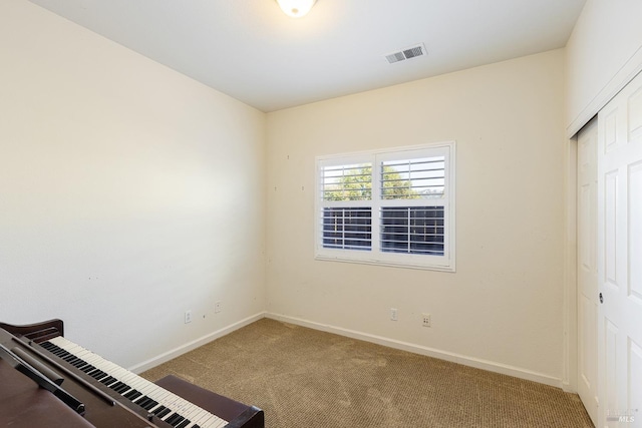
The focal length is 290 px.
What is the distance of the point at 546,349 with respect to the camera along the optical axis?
2.39 metres

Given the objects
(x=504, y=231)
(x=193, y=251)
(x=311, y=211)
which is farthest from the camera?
(x=311, y=211)

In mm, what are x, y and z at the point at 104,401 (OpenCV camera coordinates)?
(-713, 619, 943)

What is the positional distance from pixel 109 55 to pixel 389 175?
109 inches

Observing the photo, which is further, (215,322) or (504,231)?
(215,322)

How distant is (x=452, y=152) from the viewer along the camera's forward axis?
2.78 metres

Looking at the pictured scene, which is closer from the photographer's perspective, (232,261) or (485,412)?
(485,412)

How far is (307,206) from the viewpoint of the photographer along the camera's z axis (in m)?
3.65

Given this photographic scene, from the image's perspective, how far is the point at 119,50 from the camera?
2.41m

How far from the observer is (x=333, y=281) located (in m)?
3.45

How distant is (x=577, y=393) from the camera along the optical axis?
2.23m

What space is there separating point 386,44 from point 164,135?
2.19 meters

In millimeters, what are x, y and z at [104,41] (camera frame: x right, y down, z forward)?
(-1753, -1399, 2318)

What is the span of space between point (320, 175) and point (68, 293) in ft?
8.51

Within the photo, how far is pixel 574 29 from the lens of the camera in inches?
83.3

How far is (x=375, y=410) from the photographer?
2047mm

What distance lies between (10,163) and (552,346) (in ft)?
13.9

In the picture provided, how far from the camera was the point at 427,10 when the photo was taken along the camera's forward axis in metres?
1.97

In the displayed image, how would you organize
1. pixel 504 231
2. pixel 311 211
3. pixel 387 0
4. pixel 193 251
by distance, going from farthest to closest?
pixel 311 211 → pixel 193 251 → pixel 504 231 → pixel 387 0

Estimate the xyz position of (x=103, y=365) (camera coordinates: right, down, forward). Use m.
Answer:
(-0.99, 0.69, 1.30)

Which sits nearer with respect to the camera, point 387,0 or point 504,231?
point 387,0

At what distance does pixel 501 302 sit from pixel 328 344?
5.74ft

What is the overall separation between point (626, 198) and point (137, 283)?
11.2 feet
